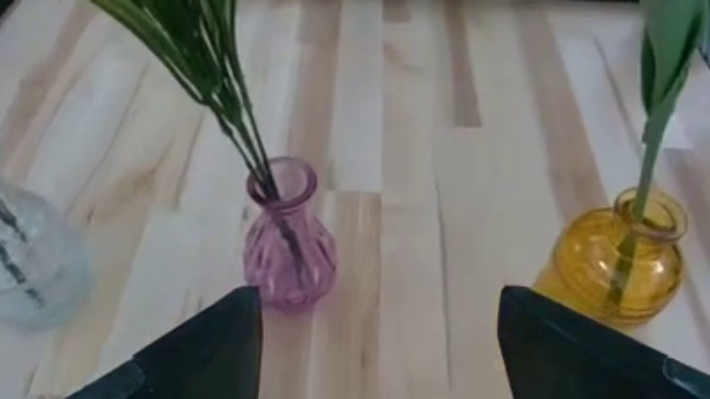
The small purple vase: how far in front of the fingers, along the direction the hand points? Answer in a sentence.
The along-axis distance from the fingertips to the small purple vase works out to 21.8 centimeters.
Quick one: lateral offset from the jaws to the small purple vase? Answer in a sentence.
The sideways correction needed to align the end effector with the small purple vase is 3.4 centimeters to the left.
